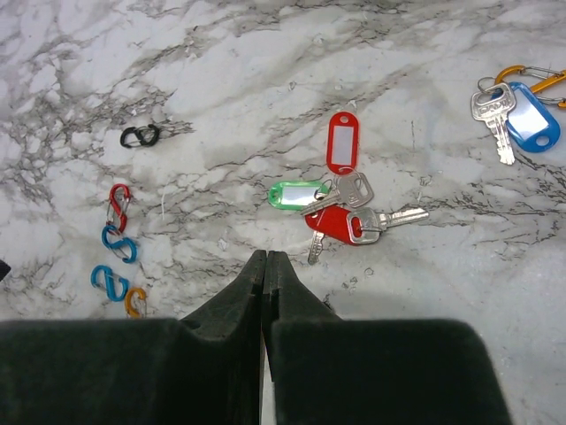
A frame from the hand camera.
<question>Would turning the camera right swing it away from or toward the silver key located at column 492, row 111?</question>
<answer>toward</answer>
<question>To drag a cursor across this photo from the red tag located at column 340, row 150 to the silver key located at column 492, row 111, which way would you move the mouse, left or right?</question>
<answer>right</answer>
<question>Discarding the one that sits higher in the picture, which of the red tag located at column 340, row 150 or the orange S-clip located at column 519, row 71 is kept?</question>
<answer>the red tag</answer>
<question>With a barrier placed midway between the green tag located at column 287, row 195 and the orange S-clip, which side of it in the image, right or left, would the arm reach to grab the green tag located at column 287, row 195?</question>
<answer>left</answer>
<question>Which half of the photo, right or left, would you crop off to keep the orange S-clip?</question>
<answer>left</answer>
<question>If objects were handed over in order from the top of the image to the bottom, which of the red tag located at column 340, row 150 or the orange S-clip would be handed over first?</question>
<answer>the orange S-clip</answer>
